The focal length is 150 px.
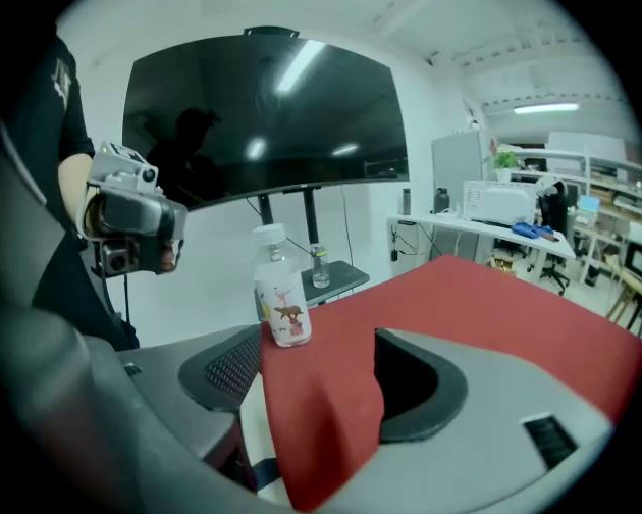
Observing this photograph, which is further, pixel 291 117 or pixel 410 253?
pixel 410 253

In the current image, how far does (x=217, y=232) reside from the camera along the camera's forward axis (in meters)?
0.82

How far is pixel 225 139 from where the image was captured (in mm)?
373

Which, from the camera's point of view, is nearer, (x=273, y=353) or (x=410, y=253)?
(x=273, y=353)

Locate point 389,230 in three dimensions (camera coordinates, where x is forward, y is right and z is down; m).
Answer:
(1.260, 0.595, -0.224)

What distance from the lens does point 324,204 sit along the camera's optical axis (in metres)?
0.99

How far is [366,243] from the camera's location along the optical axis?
1.21m

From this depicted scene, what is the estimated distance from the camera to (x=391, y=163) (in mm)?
642

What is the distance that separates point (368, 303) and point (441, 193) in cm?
123.2

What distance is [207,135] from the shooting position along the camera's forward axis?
34.4 cm

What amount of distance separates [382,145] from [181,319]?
1655 mm

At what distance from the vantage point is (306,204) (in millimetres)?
691

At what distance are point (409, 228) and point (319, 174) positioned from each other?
1.09 metres

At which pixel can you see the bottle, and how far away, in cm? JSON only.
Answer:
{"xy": [284, 302], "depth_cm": 21.0}

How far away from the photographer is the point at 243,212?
0.84 metres

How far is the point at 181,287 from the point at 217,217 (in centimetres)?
53.5

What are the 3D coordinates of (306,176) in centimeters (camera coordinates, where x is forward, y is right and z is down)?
(51.8, -5.3, -28.9)

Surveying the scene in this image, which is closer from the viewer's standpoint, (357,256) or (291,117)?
(291,117)
